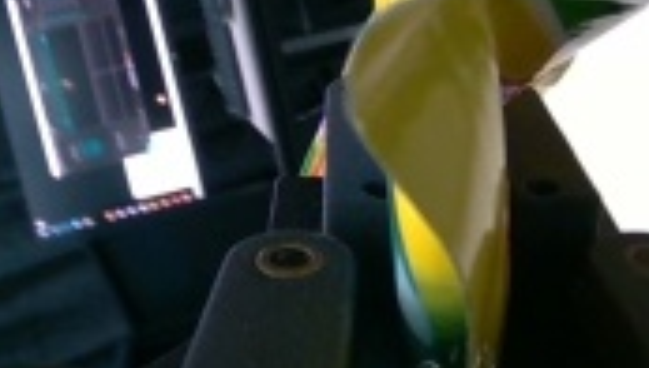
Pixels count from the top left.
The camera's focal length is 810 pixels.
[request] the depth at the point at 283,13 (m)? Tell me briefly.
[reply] Estimated at 1.88 m.
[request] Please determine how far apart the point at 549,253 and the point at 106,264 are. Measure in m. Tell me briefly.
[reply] Somewhere around 1.87 m.
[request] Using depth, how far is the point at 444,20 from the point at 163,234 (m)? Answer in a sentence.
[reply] It comes to 1.76 m.
